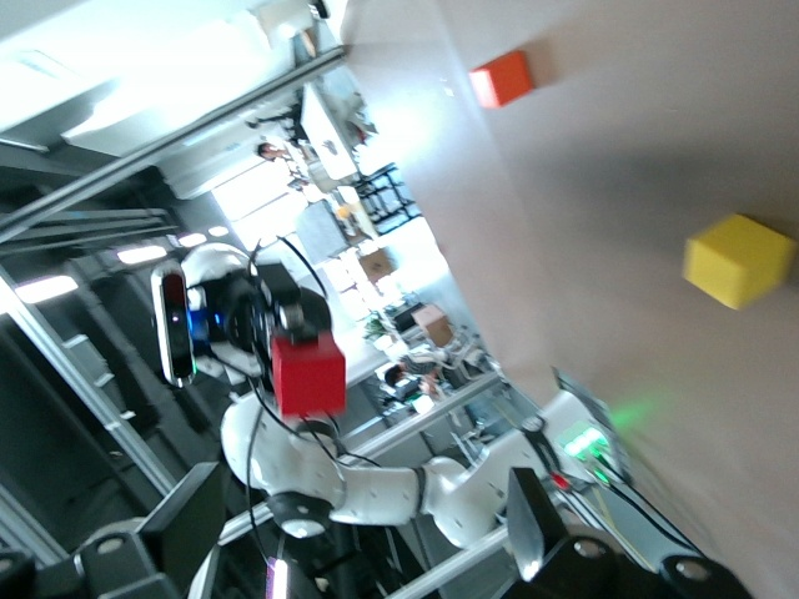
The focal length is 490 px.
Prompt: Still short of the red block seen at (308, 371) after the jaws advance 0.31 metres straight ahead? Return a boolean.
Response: false

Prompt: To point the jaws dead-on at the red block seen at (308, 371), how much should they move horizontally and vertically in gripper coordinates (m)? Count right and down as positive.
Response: -0.062, 0.022

